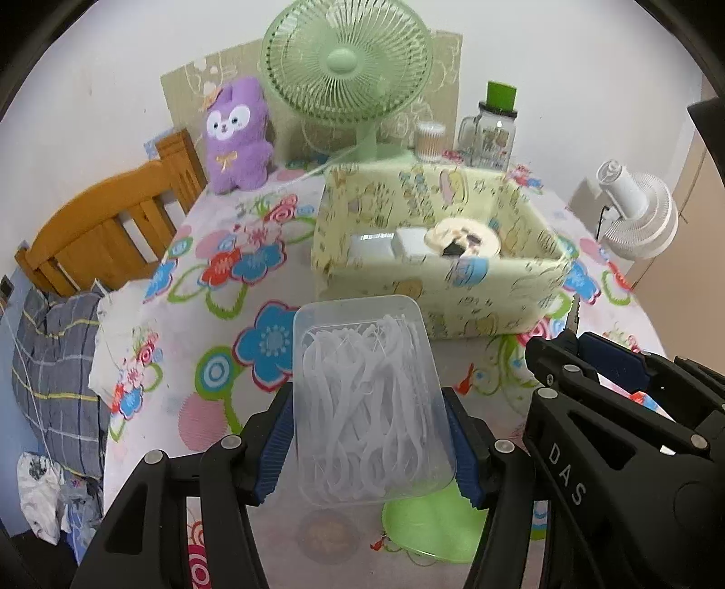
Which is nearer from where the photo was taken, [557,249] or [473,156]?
[557,249]

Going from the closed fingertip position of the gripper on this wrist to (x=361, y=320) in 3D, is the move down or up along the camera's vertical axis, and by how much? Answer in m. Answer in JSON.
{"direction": "up", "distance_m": 0.033}

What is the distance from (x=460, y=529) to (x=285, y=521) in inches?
5.11

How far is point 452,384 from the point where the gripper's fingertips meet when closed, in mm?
121

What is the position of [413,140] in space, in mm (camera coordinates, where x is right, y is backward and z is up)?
(97, -479, 358)

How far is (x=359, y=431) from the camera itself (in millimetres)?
104

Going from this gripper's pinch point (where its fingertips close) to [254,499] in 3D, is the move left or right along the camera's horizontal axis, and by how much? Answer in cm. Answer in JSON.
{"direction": "left", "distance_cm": 3.0}

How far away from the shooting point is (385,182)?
26.8cm

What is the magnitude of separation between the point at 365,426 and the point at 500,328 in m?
0.176

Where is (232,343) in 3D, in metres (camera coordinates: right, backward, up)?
(-0.133, -0.256, -0.027)

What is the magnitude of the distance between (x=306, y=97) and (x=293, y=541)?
1.522 ft

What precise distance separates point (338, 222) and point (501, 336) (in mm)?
190

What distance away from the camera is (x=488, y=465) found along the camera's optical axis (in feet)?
0.221

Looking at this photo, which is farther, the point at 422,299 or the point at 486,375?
the point at 486,375

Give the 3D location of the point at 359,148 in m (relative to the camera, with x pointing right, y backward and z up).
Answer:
(-0.011, -0.415, 0.287)

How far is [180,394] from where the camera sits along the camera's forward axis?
0.734ft

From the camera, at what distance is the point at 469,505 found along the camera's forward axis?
0.521 ft

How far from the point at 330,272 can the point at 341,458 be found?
0.355 ft

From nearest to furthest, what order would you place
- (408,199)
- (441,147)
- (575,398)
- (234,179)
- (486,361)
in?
(575,398) < (486,361) < (408,199) < (234,179) < (441,147)

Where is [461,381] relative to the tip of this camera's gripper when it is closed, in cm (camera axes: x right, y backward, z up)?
(8.2, -9.4, -2.0)

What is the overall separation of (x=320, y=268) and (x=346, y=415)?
95mm

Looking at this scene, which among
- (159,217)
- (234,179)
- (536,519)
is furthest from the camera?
(159,217)

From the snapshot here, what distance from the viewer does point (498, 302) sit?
0.199 meters

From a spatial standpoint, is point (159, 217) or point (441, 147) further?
point (159, 217)

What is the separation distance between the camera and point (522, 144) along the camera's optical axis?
0.508 m

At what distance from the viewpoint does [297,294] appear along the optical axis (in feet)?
0.944

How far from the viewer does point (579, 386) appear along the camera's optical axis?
7.2 centimetres
